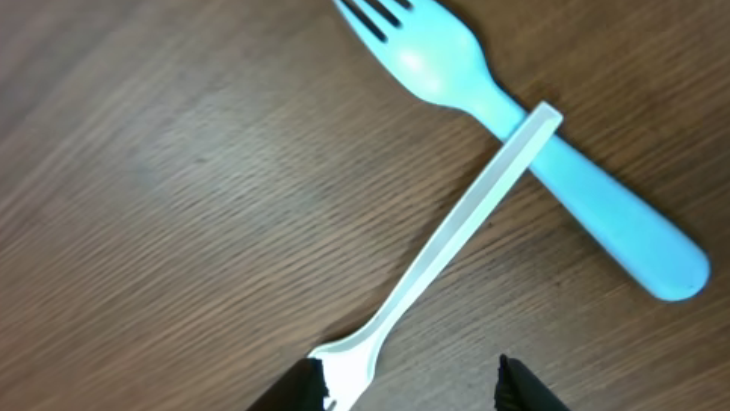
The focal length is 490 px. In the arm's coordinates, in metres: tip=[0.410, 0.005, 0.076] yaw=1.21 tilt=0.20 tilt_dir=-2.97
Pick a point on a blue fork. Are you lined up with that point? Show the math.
Blue fork: pixel (582, 188)
Where the gripper would land: (435, 235)
Error right in the picture ≈ 0.049 m
Error up in the picture ≈ 0.020 m
Picture right, in the arm's axes = (cos(yaw), sin(yaw)) = (cos(1.21), sin(1.21)) = (0.353, 0.936)
Picture up, in the arm's axes = (-sin(yaw), cos(yaw)) = (-0.936, 0.353)
Move = error right × picture right + error up × picture up = 0.049 × (0.353, 0.936) + 0.020 × (-0.936, 0.353) = (-0.001, 0.053) m
Target = tip + move = (0.410, 0.005) + (-0.001, 0.053) = (0.409, 0.058) m
Distance to move = √((-0.001)² + 0.053²) = 0.053 m
Lined up (within 0.02 m)? 0.053 ≥ 0.02, so no
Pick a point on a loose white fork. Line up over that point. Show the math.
Loose white fork: pixel (449, 230)
Where the gripper would land: (435, 235)
Error right in the picture ≈ 0.005 m
Error up in the picture ≈ 0.002 m
Picture right, in the arm's axes = (cos(yaw), sin(yaw)) = (cos(1.21), sin(1.21)) = (0.353, 0.936)
Picture up, in the arm's axes = (-sin(yaw), cos(yaw)) = (-0.936, 0.353)
Move = error right × picture right + error up × picture up = 0.005 × (0.353, 0.936) + 0.002 × (-0.936, 0.353) = (0.000, 0.005) m
Target = tip + move = (0.410, 0.005) + (0.000, 0.005) = (0.410, 0.010) m
Distance to move = √(0.000² + 0.005²) = 0.005 m
Already lined up (within 0.02 m)? 0.005 < 0.02, so yes
